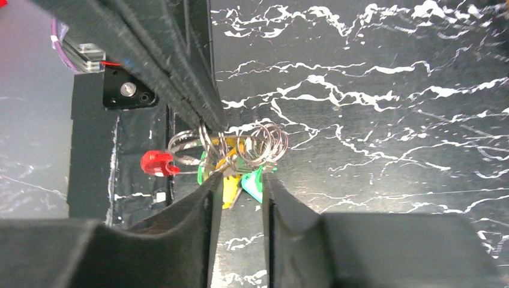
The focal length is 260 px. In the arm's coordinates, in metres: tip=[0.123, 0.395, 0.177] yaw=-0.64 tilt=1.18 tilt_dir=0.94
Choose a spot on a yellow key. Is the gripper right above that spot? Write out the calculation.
Yellow key: at (230, 195)
Spot straight below the gripper: (250, 202)
Gap right in the image ~ -0.021 m
Gap up in the image ~ 0.007 m
Image right, in the arm's axes = (cos(yaw), sin(yaw)) = (cos(-0.64), sin(-0.64)) = (0.802, -0.597)
Image up, in the arm's axes = (-sin(yaw), cos(yaw)) = (0.597, 0.802)
Move = gap right * image right + gap up * image up = -0.021 * (0.802, -0.597) + 0.007 * (0.597, 0.802) = (-0.013, 0.018) m
New position = tip + move = (0.123, 0.395) + (-0.013, 0.018) = (0.110, 0.413) m
Length of the move = sqrt((-0.013)**2 + 0.018**2) = 0.022 m
Lined up (within 0.02 m)? 0.022 >= 0.02, so no
